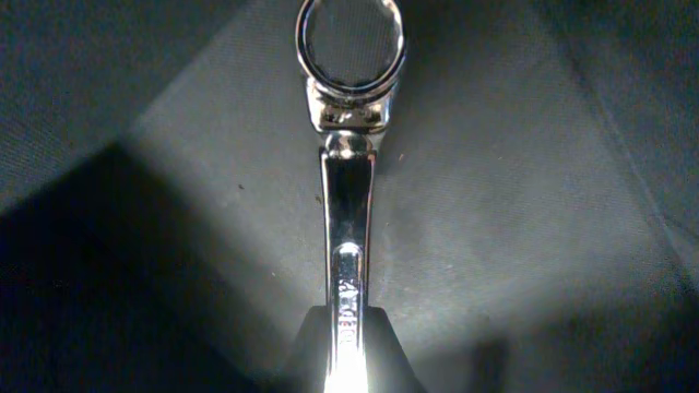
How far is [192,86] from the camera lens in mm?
112

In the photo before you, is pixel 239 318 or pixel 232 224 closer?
pixel 232 224

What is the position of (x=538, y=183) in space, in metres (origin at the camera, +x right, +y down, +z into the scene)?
(0.060, -0.003, 0.110)

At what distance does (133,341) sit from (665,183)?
0.619 ft

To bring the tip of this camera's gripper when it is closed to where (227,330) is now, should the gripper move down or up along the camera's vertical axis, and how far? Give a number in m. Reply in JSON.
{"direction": "down", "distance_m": 0.026}

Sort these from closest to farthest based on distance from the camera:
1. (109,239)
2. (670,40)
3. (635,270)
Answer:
(670,40) < (635,270) < (109,239)

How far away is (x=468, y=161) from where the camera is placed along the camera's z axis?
0.110 metres

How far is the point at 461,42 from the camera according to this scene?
0.313 feet

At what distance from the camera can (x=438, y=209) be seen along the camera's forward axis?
4.65 inches

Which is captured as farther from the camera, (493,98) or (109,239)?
(109,239)

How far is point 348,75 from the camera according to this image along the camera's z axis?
9.8cm

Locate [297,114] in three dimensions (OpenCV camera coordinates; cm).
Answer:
(-1.5, -2.5, 11.1)

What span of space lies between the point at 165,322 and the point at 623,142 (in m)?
0.178

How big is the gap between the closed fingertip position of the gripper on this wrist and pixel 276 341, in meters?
0.075

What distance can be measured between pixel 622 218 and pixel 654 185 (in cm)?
1.3

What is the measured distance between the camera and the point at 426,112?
4.13 inches

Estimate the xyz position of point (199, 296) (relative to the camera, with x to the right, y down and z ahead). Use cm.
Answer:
(-6.3, 4.3, 15.1)

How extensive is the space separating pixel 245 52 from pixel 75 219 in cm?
9.8

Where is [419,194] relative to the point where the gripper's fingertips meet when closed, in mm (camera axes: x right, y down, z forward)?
(24, -35, 22)

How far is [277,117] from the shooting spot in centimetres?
11.2

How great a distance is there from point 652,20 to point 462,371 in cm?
13.6

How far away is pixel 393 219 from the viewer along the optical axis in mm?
122

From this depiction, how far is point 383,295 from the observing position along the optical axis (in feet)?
0.452

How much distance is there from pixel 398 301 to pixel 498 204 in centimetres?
5.4

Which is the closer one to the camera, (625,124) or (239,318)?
(625,124)

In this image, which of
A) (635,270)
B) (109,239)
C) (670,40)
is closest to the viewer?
(670,40)

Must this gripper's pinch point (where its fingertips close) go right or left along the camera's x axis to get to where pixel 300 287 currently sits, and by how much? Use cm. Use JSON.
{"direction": "left", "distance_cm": 1.8}
